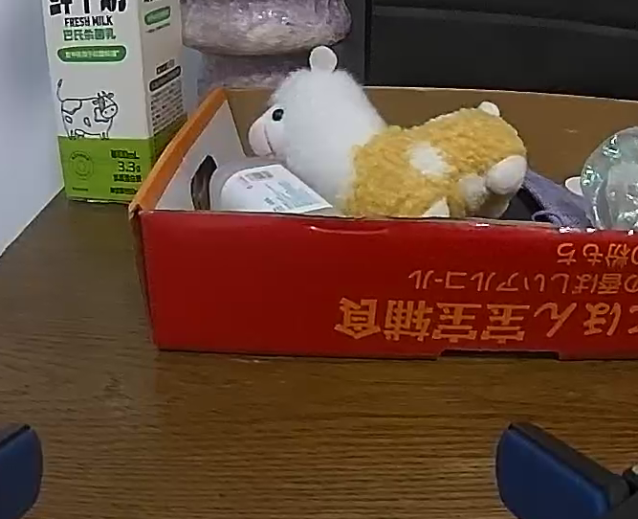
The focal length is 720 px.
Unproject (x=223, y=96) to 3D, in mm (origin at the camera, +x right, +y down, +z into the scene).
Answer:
(-67, -115, 492)

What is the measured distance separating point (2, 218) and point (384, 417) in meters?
0.56

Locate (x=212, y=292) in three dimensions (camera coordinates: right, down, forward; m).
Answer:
(-0.046, 0.014, 0.310)

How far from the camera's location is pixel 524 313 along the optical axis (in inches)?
12.12

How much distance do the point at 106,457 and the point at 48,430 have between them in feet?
0.11

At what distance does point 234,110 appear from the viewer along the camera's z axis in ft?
1.64

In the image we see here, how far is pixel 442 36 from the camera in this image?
489 millimetres

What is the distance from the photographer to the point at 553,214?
37.1 centimetres

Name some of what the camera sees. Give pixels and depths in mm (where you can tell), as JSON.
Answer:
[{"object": "milk carton", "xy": [106, 33], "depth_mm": 428}, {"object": "crumpled clear plastic wrap", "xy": [637, 181]}, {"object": "small white container", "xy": [264, 189], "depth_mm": 333}, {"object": "red cardboard box", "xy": [469, 298], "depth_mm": 305}]

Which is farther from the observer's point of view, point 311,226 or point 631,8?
point 631,8

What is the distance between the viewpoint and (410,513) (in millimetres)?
244

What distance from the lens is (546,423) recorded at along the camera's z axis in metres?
0.28

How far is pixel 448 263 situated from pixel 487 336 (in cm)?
4.4

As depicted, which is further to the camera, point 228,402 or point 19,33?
point 19,33

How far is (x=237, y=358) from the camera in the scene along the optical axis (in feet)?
1.07

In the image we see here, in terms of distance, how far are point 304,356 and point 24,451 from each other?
0.684ft

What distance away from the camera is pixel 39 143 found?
26.24 inches

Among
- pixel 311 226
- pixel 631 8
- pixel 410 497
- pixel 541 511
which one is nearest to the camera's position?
pixel 541 511
